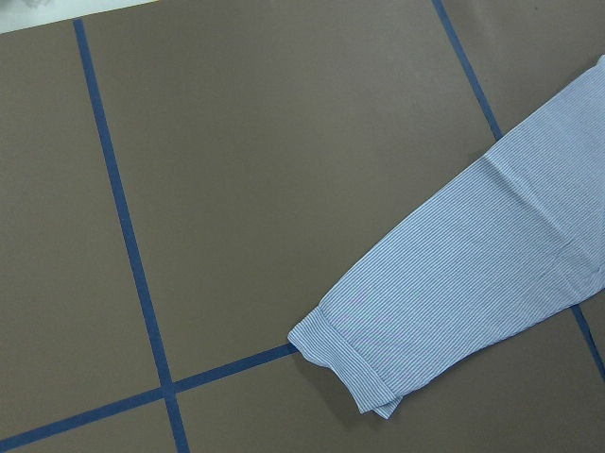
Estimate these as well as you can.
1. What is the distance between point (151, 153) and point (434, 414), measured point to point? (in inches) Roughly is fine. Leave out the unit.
15
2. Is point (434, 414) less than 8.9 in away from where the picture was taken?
no
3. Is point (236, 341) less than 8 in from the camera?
no
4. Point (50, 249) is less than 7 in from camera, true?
no
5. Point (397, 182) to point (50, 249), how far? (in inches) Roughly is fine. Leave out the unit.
13
